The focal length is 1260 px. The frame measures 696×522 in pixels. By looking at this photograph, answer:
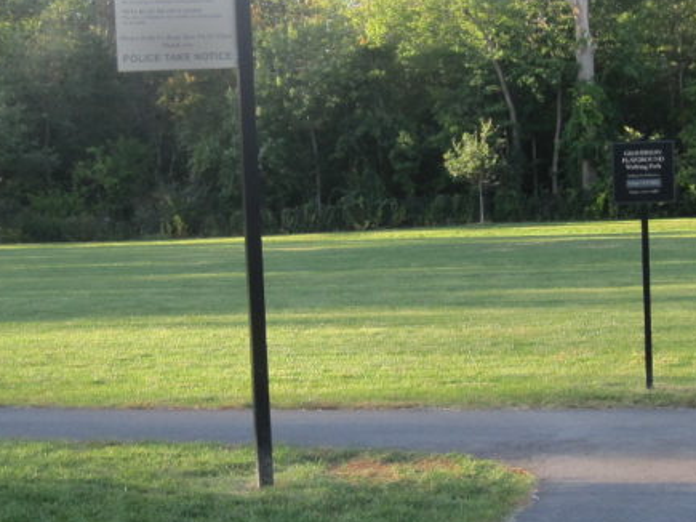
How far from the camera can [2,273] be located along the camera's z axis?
34.5 metres

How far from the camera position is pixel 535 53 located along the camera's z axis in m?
62.5

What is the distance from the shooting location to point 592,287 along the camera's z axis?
2247 centimetres

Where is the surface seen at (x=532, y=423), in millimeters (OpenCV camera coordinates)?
(1471, 1299, 10171)

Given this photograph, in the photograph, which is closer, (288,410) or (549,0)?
(288,410)

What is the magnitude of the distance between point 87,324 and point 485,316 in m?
6.10

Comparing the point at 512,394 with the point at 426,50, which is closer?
the point at 512,394

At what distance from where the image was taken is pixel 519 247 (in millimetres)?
36957

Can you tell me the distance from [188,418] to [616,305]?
987cm

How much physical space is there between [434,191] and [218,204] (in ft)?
36.2

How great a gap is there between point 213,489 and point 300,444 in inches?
61.7

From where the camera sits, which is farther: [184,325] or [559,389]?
[184,325]

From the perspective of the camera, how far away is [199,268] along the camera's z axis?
3372 centimetres

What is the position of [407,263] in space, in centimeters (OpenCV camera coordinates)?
(148, 6, 3166)

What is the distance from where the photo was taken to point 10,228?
63166 mm

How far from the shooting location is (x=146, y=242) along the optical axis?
55725 millimetres

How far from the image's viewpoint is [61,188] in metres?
67.9

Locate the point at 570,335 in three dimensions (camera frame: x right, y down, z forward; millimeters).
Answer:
(2776, 927, 15858)

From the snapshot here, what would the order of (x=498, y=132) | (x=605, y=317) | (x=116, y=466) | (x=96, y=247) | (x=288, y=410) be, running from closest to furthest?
(x=116, y=466) → (x=288, y=410) → (x=605, y=317) → (x=96, y=247) → (x=498, y=132)

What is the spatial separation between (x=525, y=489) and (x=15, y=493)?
10.5 feet

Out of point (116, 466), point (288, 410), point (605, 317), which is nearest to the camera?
point (116, 466)

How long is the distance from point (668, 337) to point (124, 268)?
72.8 feet

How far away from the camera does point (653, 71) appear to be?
6328 centimetres
